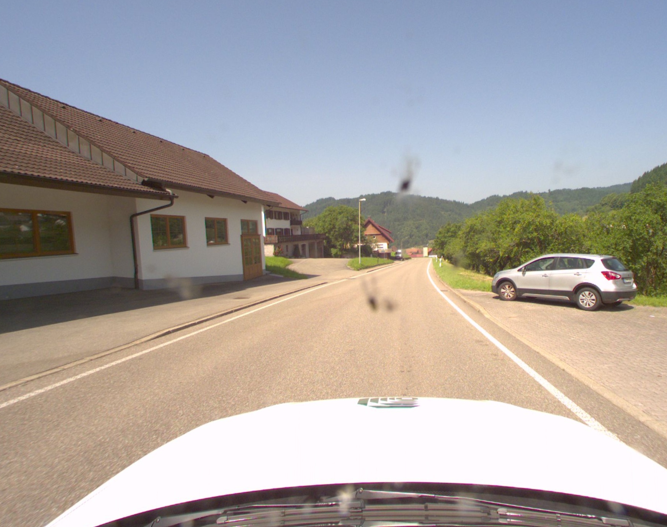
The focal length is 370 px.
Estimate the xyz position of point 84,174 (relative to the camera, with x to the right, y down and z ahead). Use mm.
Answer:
(-7585, -2736, 12672)

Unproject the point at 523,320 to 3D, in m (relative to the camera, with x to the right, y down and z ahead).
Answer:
(4.63, 1.36, 8.44)

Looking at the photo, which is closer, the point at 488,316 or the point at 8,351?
the point at 8,351

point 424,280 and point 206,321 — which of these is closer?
point 206,321

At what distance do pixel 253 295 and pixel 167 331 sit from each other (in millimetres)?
7820

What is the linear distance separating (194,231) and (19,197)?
7229 millimetres

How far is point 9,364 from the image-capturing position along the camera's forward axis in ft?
20.8

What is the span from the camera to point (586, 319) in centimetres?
833

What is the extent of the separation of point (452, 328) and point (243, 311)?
643 cm

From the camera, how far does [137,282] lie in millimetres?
15821

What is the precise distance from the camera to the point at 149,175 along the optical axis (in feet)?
49.5

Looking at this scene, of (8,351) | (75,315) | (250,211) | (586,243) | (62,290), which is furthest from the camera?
(250,211)

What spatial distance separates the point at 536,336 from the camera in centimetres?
666

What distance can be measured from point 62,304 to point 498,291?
13435 millimetres

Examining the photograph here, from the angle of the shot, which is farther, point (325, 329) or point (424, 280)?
point (424, 280)

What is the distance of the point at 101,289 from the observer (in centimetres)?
1558

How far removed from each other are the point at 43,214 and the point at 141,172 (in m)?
3.19

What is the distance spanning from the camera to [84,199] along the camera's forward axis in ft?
49.1

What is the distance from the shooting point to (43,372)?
5873mm

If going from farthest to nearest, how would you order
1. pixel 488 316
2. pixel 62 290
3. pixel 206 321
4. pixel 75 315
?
1. pixel 62 290
2. pixel 75 315
3. pixel 206 321
4. pixel 488 316

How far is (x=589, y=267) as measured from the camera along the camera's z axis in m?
9.40

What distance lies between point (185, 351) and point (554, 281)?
31.9 feet

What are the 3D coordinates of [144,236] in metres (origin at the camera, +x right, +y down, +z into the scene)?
(-7.40, -1.06, 16.02)
